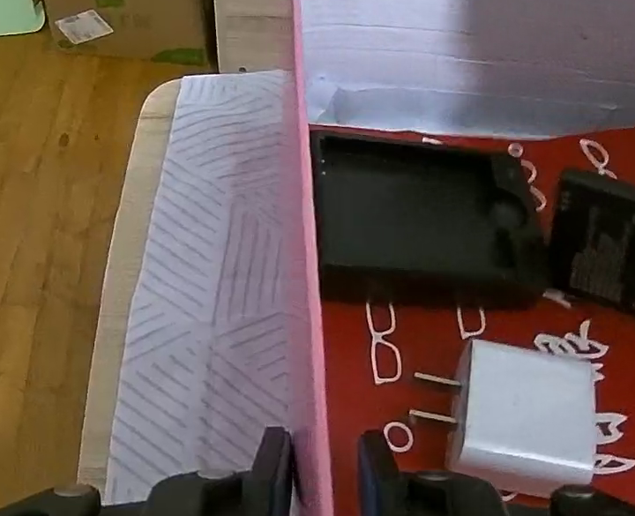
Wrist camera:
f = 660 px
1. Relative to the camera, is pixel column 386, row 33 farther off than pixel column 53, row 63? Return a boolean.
false
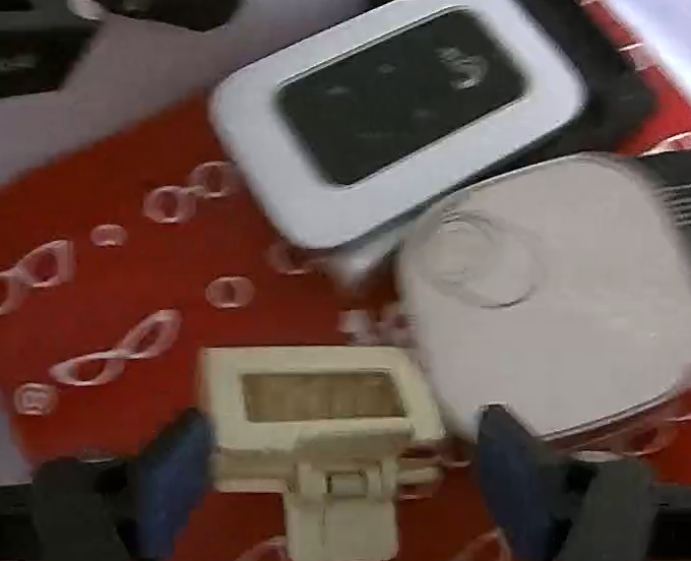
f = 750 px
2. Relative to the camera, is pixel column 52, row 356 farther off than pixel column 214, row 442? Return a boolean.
true
